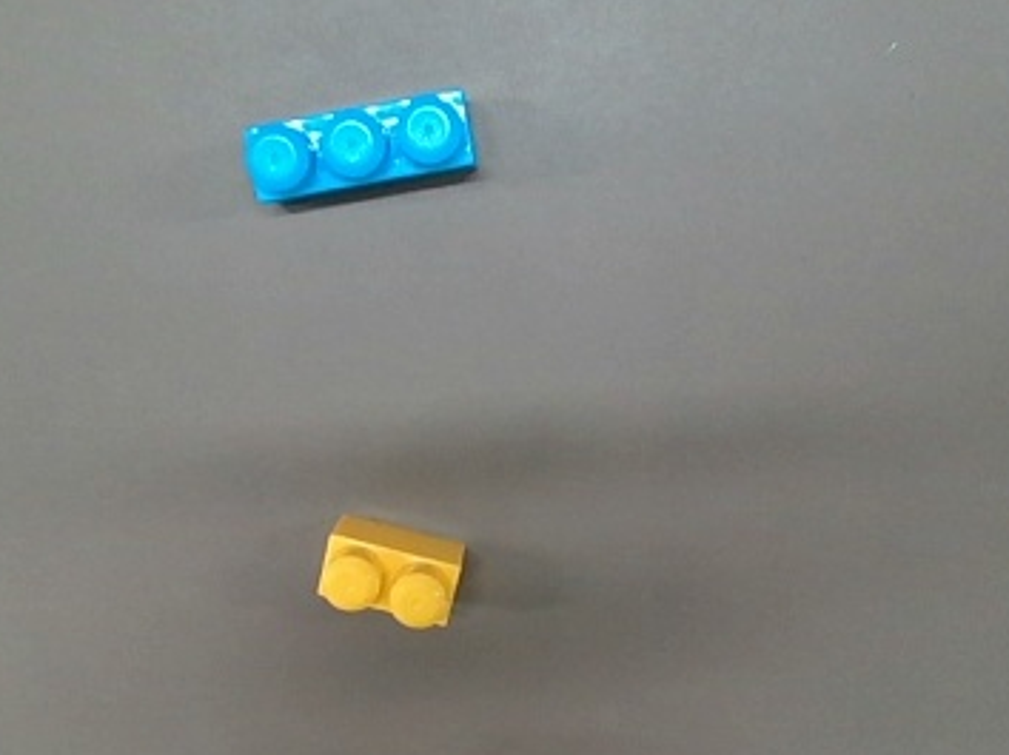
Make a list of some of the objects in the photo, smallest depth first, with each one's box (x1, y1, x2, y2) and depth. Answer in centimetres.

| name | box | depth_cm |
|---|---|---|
| blue toy brick | [245, 88, 476, 202] | 44.7 |
| yellow toy brick | [319, 516, 465, 630] | 50.0 |

